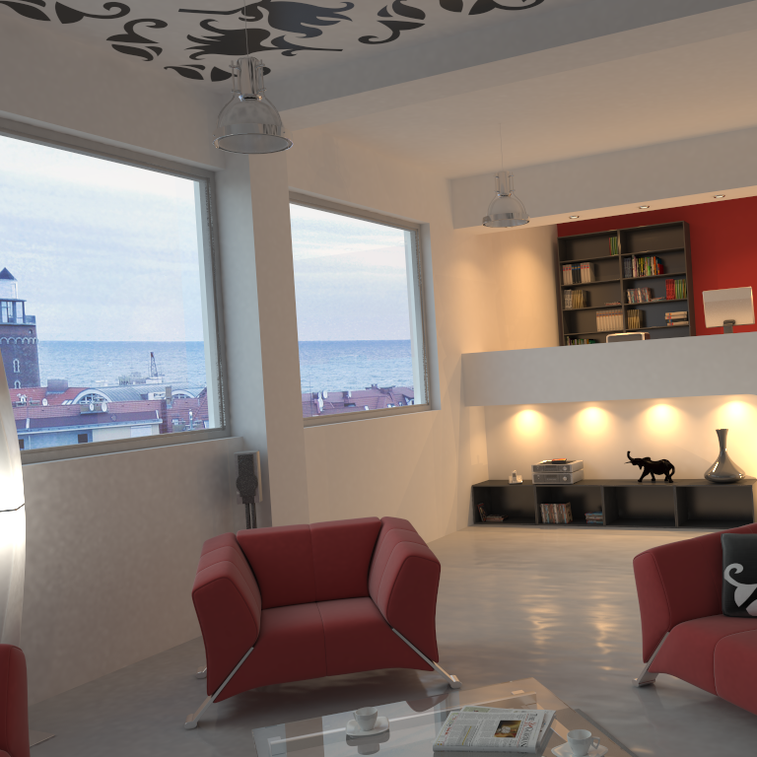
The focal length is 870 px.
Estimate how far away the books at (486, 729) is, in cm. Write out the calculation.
Edge pixels: (440, 729), (546, 732)
Actual span ≈ 36.2 cm
Span in the image = sqrt((546 - 440)^2 + (732 - 729)^2) = 106 px
Depth = focal length * actual span / span in the image = 870 * 36.2 / 106 = 297.1 cm
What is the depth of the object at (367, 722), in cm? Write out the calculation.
Edge pixels: (346, 723), (389, 723)
Actual span ≈ 14.9 cm
Span in the image = 389 - 346 = 43 px
Depth = focal length * actual span / span in the image = 870 * 14.9 / 43 = 301.5 cm
